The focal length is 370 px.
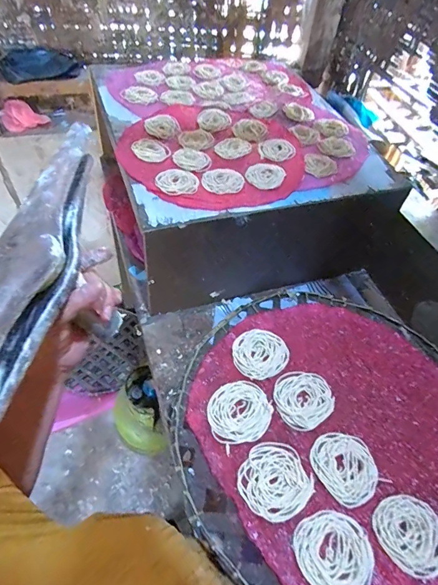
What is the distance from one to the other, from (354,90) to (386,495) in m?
1.159

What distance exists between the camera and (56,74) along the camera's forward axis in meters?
1.030

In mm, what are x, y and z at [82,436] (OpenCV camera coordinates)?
(-485, 509, 1320)

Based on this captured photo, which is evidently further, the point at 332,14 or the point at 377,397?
the point at 332,14

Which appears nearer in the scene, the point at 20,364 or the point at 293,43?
the point at 20,364

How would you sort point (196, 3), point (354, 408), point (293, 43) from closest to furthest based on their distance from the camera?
point (354, 408)
point (196, 3)
point (293, 43)

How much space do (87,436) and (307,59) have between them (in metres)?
1.465

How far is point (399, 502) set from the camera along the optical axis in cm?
39.3

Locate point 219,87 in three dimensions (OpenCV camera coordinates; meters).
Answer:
(0.002, -0.482, 0.880)

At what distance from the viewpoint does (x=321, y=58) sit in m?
1.181

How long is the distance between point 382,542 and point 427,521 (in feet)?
0.186

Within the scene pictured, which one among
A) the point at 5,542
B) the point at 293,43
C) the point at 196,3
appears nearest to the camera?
the point at 5,542

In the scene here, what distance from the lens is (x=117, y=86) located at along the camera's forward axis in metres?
0.848

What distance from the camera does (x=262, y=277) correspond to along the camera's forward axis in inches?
30.72

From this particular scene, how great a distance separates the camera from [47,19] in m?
1.023

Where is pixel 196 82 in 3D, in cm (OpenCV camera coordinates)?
(-5.3, -50.4, 89.6)

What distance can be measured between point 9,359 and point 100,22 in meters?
1.165

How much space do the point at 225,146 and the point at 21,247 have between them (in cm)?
54.0

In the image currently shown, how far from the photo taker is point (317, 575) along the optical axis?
0.348 m

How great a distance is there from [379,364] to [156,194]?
435 millimetres

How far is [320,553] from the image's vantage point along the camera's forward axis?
35.9cm

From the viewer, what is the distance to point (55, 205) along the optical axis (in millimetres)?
310

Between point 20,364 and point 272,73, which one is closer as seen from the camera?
point 20,364
